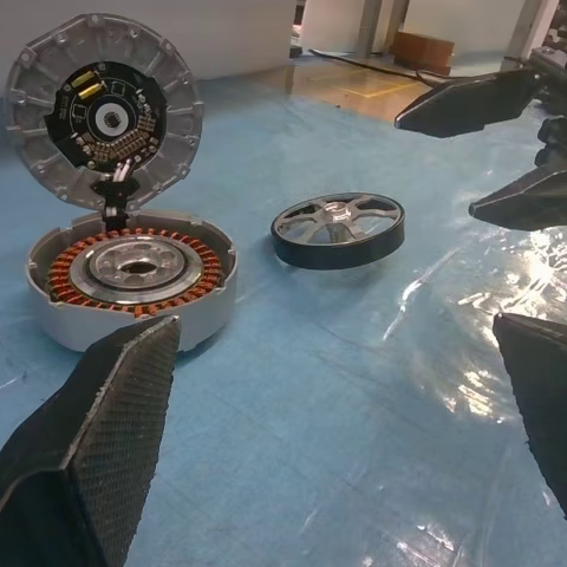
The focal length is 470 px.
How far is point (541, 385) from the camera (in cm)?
8.8
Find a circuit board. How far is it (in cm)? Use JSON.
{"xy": [108, 121], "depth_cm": 22.4}
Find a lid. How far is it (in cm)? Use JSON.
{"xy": [102, 95], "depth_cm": 21.7}
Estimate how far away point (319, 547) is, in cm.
14.6
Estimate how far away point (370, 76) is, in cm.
90.9
